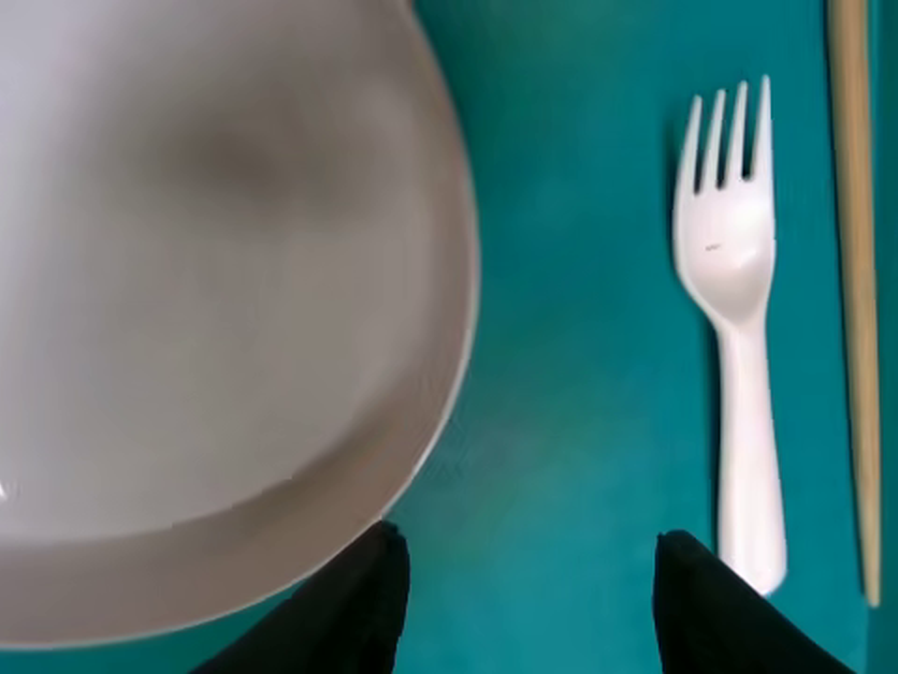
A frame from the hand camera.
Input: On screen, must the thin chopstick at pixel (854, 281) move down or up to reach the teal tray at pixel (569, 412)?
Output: Down
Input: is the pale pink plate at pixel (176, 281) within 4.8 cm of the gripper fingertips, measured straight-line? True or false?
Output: False
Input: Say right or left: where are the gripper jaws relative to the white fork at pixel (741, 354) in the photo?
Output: Left
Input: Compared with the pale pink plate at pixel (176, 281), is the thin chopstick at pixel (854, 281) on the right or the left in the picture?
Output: Right
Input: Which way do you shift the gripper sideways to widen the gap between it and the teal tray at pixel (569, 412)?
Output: Left
